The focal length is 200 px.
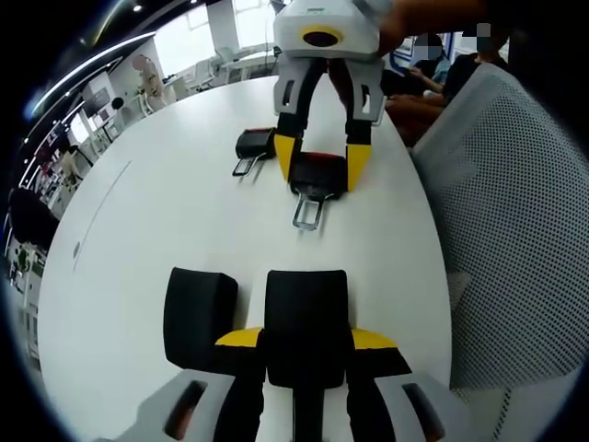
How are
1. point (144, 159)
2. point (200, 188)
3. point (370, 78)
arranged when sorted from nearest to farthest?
1. point (370, 78)
2. point (200, 188)
3. point (144, 159)

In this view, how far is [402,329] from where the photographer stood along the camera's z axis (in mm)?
121

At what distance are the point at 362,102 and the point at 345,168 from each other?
68mm

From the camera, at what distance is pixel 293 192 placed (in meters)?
0.189

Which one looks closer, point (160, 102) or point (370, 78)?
point (370, 78)

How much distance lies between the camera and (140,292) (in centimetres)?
14.2

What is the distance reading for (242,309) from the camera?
136 mm

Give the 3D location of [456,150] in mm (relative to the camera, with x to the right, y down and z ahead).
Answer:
(172, -96, 155)

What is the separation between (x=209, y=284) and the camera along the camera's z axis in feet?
0.383

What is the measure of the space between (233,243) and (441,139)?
0.865ft

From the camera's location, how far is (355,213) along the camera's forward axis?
6.89 inches

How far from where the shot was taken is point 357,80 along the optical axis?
128 millimetres

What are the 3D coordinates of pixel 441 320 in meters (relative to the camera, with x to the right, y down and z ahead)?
(0.112, 0.069, 0.119)

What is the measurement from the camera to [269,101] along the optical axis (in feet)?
1.083

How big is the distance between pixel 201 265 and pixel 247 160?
0.135 metres

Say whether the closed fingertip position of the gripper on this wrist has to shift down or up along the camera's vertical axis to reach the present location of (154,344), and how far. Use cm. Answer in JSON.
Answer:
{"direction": "down", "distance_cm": 4.0}

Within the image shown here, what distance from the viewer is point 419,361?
106mm

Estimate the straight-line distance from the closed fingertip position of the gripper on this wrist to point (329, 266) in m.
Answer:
0.052

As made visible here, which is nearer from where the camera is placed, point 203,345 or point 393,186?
point 203,345

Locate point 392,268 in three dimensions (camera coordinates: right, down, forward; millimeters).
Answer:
(72, 27, 147)

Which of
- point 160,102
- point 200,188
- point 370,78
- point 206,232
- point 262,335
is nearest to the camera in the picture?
point 262,335

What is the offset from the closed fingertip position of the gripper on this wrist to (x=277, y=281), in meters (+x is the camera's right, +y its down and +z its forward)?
(-0.020, -0.030, 0.003)

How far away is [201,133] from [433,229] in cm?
37.7

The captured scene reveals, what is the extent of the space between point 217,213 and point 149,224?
102mm

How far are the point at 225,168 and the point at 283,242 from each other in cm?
13.4

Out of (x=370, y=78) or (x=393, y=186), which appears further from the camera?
(x=393, y=186)

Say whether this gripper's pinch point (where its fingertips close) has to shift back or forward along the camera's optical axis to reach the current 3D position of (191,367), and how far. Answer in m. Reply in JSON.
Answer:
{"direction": "back", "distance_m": 0.021}
